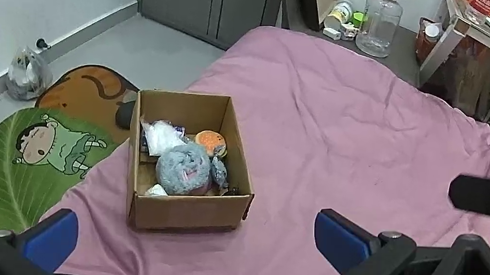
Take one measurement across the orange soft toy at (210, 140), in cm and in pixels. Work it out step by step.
Actual span ≈ 5.6 cm
Endpoints: (200, 131), (225, 154)
Apparent span = √((225 − 200)² + (154 − 131)²) = 34 px
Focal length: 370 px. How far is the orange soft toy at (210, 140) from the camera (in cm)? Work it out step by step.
Distance = focal length × actual span ÷ apparent span = 370 × 5.6 ÷ 34 = 60.9 cm
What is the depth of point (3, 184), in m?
1.010
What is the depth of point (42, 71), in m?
1.306
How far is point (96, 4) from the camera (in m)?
1.588
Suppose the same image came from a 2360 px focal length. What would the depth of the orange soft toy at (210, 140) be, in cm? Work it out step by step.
Distance = focal length × actual span ÷ apparent span = 2360 × 5.6 ÷ 34 = 388.7 cm
